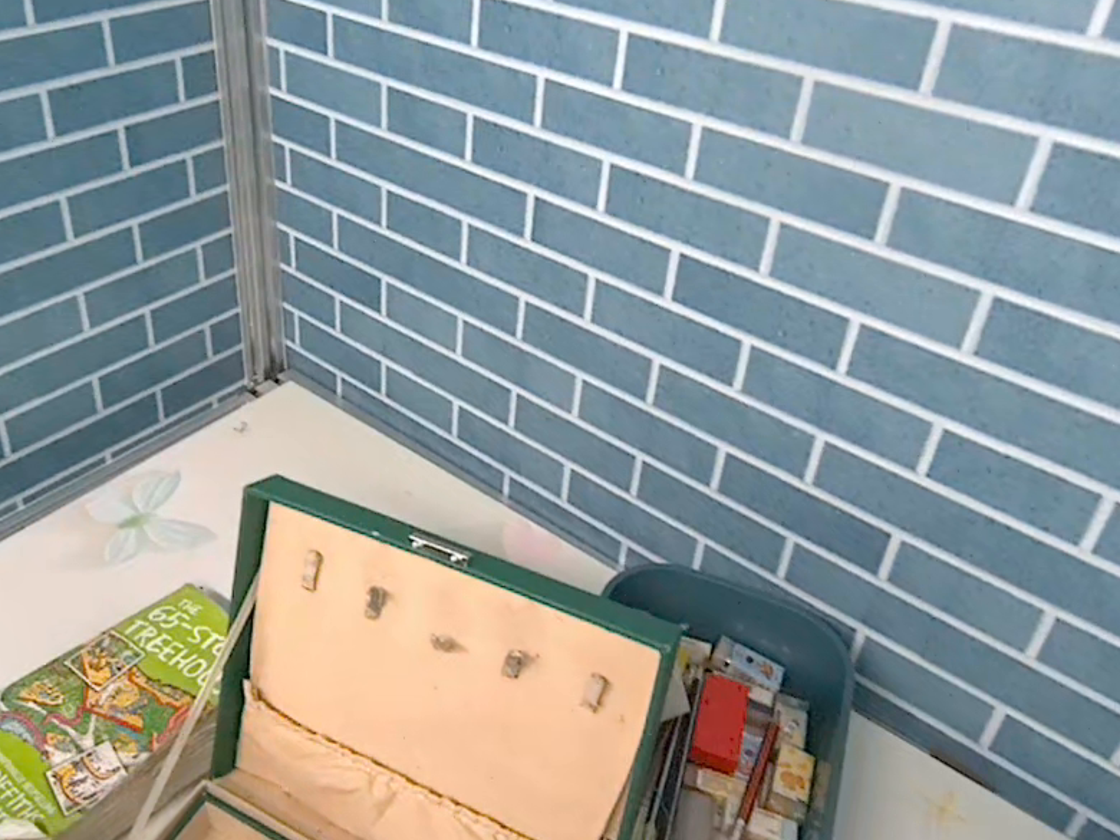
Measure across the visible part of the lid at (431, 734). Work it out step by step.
True span ≈ 22.9 cm
Edge pixels: (230, 658), (627, 808)
Span in pixels = sqrt((627 - 230)^2 + (808 - 658)^2) = 424 px
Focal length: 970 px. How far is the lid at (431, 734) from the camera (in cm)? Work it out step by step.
Distance = focal length * true span / span in pixels = 970 * 22.9 / 424 = 52.4 cm
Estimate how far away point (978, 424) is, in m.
0.569
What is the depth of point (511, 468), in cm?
86.0
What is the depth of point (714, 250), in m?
0.642
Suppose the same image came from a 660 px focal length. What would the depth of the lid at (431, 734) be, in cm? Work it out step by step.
Distance = focal length * true span / span in pixels = 660 * 22.9 / 424 = 35.6 cm
